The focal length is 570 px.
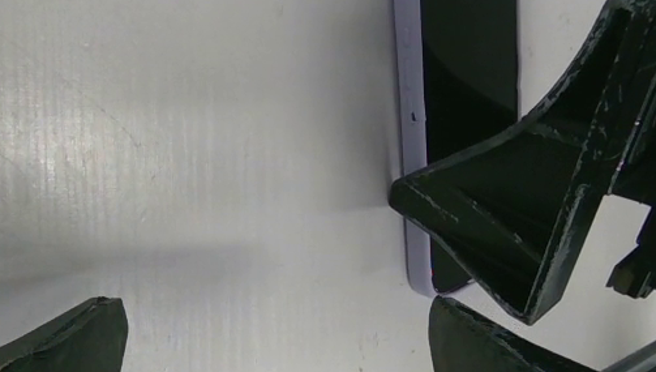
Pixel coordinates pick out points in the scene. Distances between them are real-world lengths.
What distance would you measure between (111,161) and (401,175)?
0.124 meters

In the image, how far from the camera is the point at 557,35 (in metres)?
0.314

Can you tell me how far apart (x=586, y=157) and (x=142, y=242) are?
128mm

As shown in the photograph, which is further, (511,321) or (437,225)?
(511,321)

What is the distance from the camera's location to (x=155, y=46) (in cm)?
16.2

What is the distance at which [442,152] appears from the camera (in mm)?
241

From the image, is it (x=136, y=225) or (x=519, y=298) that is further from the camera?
(x=519, y=298)

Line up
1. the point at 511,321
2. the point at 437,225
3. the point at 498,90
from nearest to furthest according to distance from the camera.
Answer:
1. the point at 437,225
2. the point at 498,90
3. the point at 511,321

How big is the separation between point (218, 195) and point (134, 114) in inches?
1.46

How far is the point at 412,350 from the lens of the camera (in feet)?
0.851

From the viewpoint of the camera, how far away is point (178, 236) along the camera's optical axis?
171 millimetres

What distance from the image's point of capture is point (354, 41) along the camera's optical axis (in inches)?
8.46

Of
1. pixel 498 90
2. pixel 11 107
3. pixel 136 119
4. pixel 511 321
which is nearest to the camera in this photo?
pixel 11 107

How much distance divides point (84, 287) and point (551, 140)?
14.5cm

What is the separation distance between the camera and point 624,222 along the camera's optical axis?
1.355 ft

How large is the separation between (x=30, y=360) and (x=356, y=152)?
0.495 feet

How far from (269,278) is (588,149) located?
107 mm

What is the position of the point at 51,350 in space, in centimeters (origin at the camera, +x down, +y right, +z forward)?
(3.0, -5.0, 9.7)

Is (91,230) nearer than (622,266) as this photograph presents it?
Yes

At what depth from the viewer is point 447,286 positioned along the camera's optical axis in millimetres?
254

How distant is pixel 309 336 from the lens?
21.4 cm

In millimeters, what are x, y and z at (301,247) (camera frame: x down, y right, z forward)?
(23, -10, 206)

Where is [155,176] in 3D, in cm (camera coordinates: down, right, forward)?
(-0.3, -5.1, 16.5)
